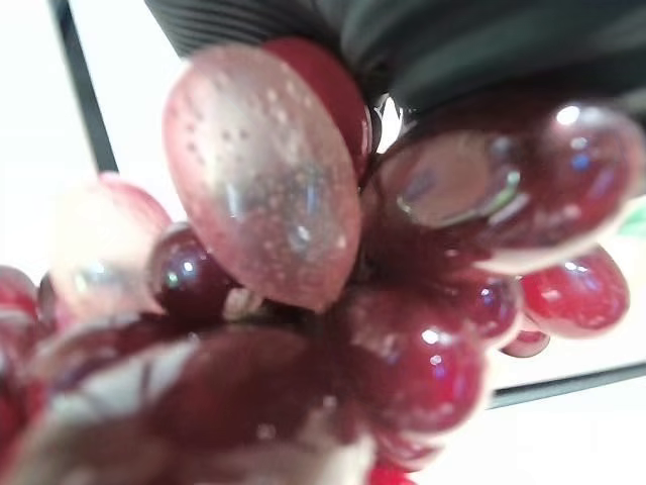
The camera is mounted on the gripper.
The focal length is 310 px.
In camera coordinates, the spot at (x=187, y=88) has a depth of 5.0 centimeters.
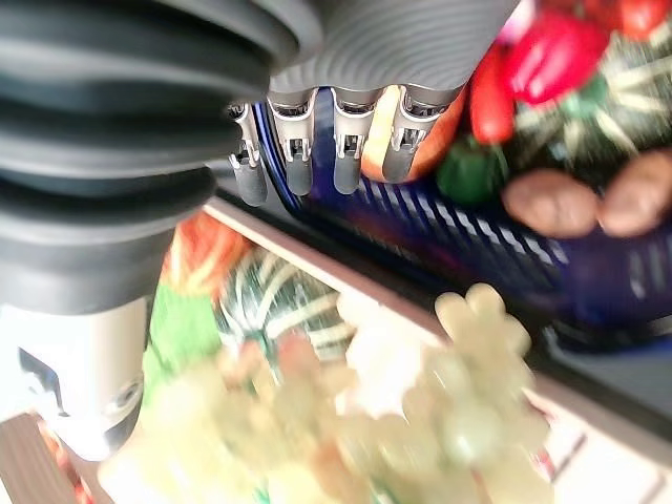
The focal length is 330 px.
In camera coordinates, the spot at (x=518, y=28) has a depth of 31.0 centimeters.
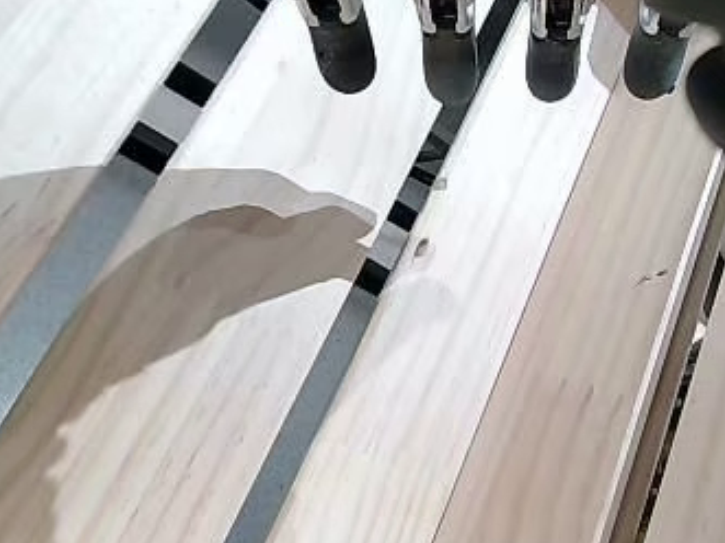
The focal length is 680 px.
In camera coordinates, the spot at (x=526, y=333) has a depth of 23.6 centimeters.
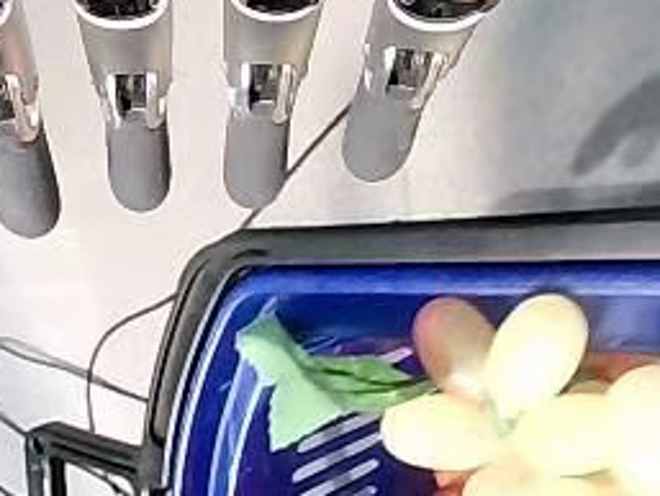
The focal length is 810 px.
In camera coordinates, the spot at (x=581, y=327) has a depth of 22.1 centimeters.
